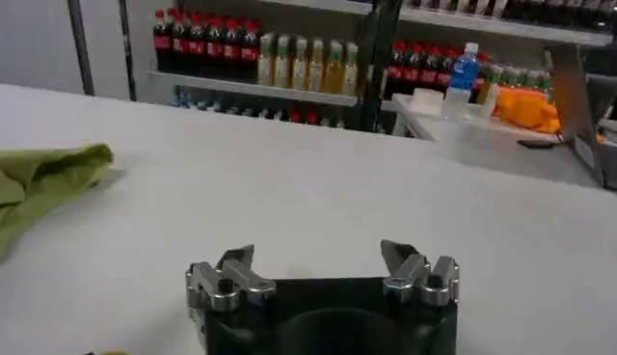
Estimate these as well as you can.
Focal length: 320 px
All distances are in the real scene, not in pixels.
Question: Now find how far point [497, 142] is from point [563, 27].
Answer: I'd say 0.96 metres.

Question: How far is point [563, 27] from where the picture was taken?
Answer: The camera is 1.30 metres from point [563, 27].

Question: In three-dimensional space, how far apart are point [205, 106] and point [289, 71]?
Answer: Looks like 0.43 metres.

